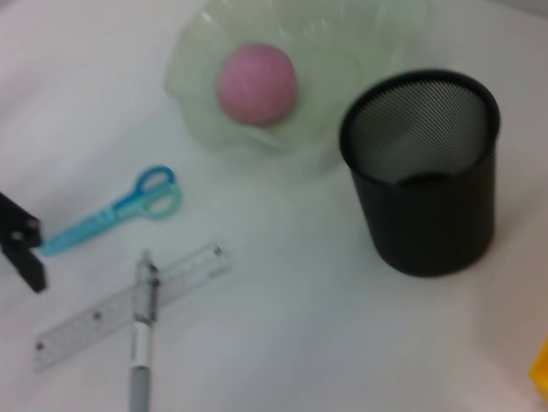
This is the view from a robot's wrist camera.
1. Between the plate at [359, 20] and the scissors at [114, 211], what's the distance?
around 26.4 centimeters
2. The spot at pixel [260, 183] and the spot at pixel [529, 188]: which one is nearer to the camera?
the spot at pixel [529, 188]
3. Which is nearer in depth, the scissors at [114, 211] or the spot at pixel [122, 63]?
the scissors at [114, 211]
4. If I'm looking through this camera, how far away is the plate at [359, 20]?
around 50.1 centimeters
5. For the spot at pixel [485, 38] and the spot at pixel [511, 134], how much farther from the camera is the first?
around 6.2 centimeters
